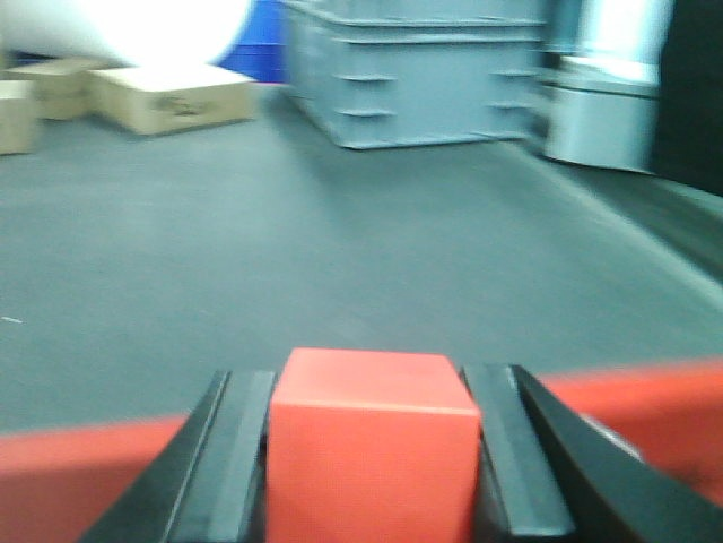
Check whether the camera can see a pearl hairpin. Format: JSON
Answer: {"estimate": false}
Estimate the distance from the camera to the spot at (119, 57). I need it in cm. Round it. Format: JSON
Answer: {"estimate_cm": 122}
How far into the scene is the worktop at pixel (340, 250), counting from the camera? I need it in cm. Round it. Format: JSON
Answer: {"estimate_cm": 72}
